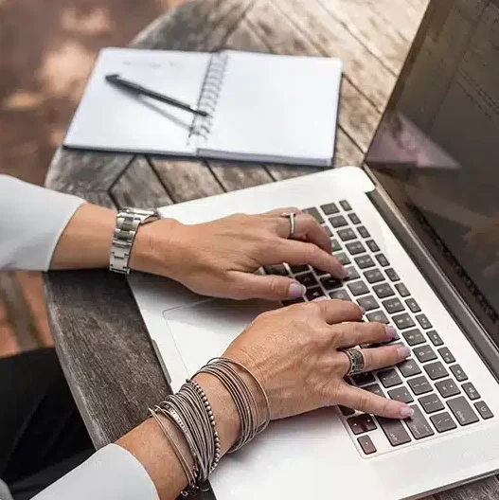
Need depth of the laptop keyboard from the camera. Looks like 105.3 cm.
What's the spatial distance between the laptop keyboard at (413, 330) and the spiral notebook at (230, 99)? I get 35.8 cm.
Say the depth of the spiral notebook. Roughly 125.5 cm from the viewpoint.
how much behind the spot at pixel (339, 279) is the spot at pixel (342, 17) My estimate is 26.8 cm.
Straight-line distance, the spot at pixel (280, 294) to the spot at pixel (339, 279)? Straight line: 6.5 cm.
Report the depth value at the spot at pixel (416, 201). Estimated at 112.3 cm.
